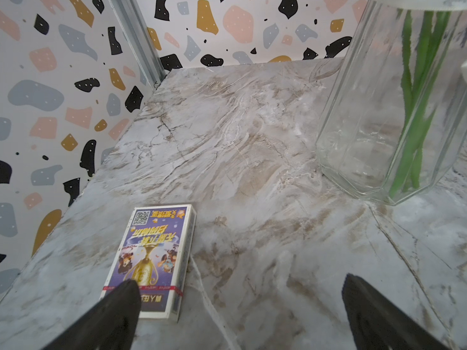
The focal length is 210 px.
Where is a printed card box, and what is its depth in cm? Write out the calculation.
Position in the image: (152, 259)
Edges: (117, 253), (185, 264)
Size in pixels = sqrt((185 - 117)^2 + (264 - 253)^2) = 69 px
True size: about 6.1 cm
Distance from the camera = focal length * true size / size in pixels = 210 * 6.1 / 69 = 18.6 cm
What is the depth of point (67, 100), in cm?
32.6
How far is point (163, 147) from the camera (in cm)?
29.2
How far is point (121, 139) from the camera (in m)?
0.316
